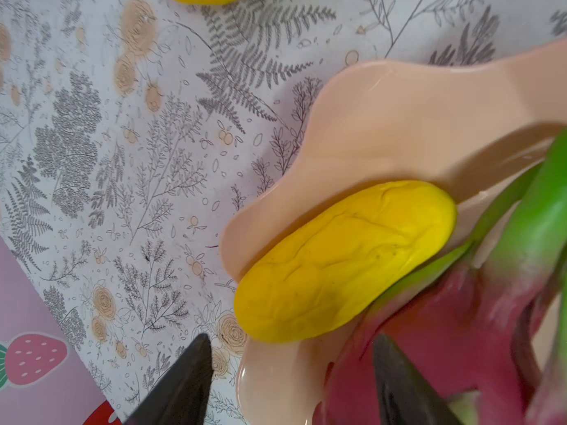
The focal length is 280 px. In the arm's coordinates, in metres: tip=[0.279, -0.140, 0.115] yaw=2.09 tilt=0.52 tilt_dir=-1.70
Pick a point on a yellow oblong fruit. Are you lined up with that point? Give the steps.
Yellow oblong fruit: at (318, 278)
Spot straight below the gripper: (328, 290)
Offset right in the image ~ -0.004 m
Offset up in the image ~ 0.005 m
Image right, in the arm's axes = (cos(yaw), sin(yaw)) = (cos(2.09), sin(2.09)) = (-0.496, 0.868)
Image up, in the arm's axes = (-sin(yaw), cos(yaw)) = (-0.868, -0.496)
Move = offset right * image right + offset up * image up = -0.004 * (-0.496, 0.868) + 0.005 * (-0.868, -0.496) = (-0.002, -0.006) m
New position = tip + move = (0.279, -0.140) + (-0.002, -0.006) = (0.277, -0.146) m
Length of the move = sqrt((-0.002)**2 + (-0.006)**2) = 0.006 m
Lined up (within 0.02 m)? 0.006 < 0.02, so yes
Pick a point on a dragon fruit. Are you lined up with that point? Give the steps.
Dragon fruit: at (460, 314)
Spot straight below the gripper: (328, 290)
Offset right in the image ~ 0.055 m
Offset up in the image ~ -0.002 m
Image right, in the arm's axes = (cos(yaw), sin(yaw)) = (cos(2.09), sin(2.09)) = (-0.496, 0.868)
Image up, in the arm's axes = (-sin(yaw), cos(yaw)) = (-0.868, -0.496)
Move = offset right * image right + offset up * image up = 0.055 * (-0.496, 0.868) + (-0.002) * (-0.868, -0.496) = (-0.026, 0.049) m
New position = tip + move = (0.279, -0.140) + (-0.026, 0.049) = (0.253, -0.091) m
Length of the move = sqrt((-0.026)**2 + 0.049**2) = 0.055 m
Lined up (within 0.02 m)? 0.055 >= 0.02, so no
